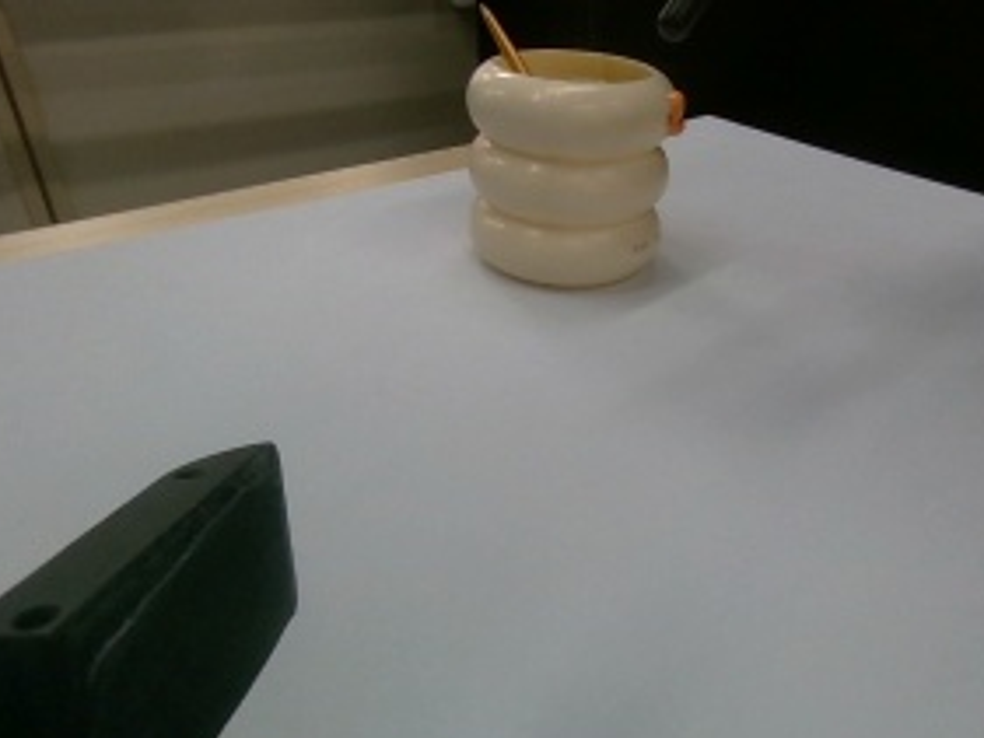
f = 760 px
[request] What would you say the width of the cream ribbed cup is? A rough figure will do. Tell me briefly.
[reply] Looks like 10 cm.
